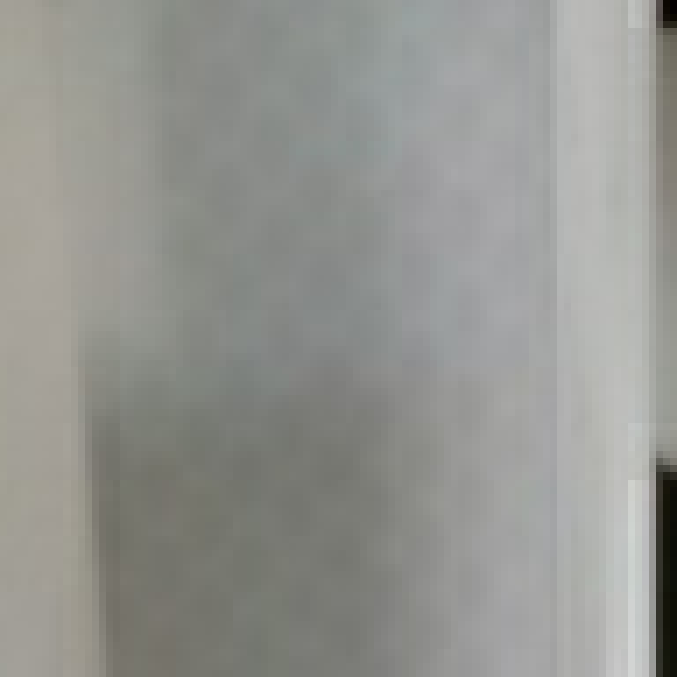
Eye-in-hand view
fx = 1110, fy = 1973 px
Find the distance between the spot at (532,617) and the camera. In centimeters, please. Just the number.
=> 14.6
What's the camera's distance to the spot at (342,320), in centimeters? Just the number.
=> 14.1
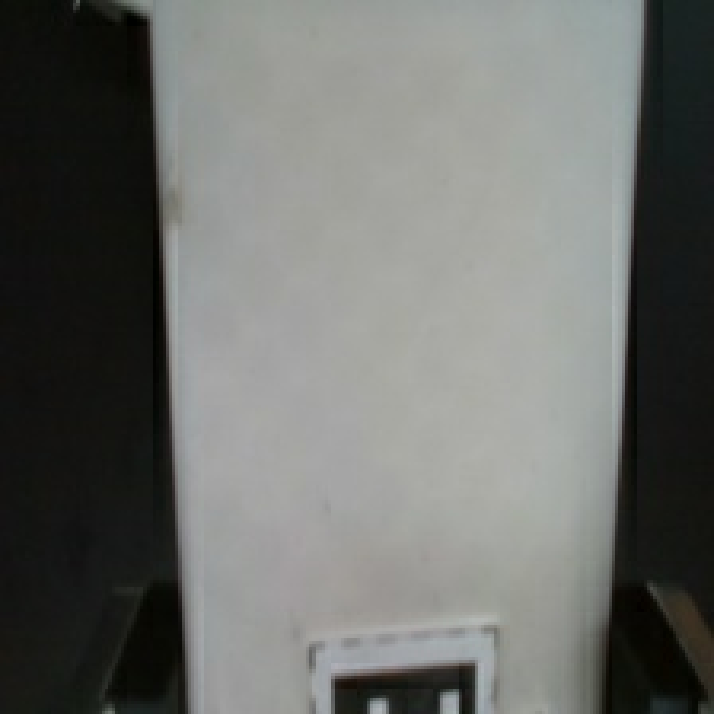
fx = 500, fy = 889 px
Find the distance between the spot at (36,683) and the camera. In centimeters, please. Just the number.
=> 23.4
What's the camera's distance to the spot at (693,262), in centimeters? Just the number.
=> 26.5
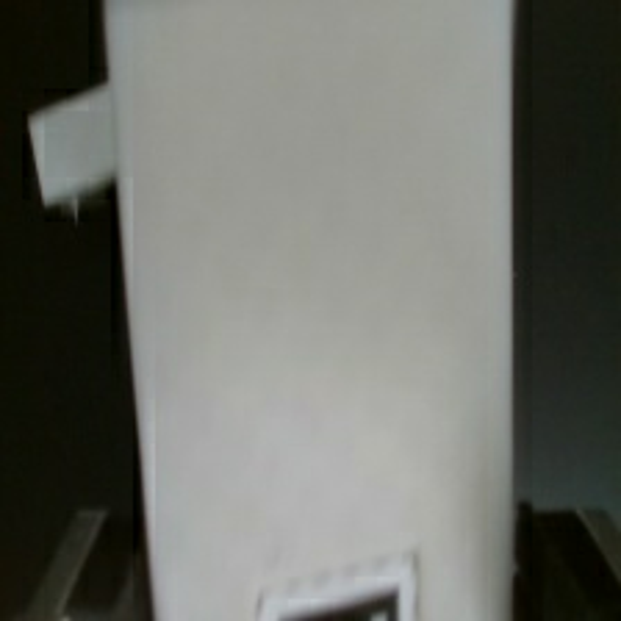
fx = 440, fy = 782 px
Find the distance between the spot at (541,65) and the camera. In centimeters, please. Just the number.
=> 22.4
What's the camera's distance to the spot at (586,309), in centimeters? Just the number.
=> 23.7
